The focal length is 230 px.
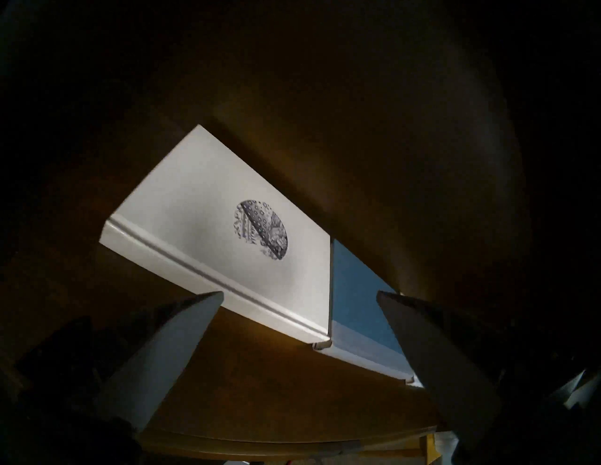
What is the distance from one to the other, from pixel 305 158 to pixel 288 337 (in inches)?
8.36

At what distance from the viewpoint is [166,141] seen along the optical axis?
234 mm

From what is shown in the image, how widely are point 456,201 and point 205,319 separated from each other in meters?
0.352

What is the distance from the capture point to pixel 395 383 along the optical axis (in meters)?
0.373

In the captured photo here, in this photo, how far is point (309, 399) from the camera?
0.759 feet

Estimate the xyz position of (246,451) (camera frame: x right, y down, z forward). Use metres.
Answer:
(-0.046, 0.190, 0.166)

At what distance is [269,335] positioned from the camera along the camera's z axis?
0.231 metres

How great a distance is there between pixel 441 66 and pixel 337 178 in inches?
6.59

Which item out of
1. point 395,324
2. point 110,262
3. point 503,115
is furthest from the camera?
point 503,115

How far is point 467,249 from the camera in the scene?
385mm

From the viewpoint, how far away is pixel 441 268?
0.437 meters

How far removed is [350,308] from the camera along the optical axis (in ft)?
0.999

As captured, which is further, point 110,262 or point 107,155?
point 107,155

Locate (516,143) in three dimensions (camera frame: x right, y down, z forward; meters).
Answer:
(0.265, -0.111, 0.228)

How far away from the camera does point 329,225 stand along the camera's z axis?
368 millimetres

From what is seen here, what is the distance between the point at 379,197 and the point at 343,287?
13.5 centimetres

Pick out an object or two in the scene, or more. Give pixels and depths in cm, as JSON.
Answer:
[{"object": "blue book", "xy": [358, 292], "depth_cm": 34.0}, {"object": "dark round emblem", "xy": [268, 232], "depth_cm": 24.7}]

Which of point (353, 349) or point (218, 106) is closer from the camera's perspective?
point (218, 106)
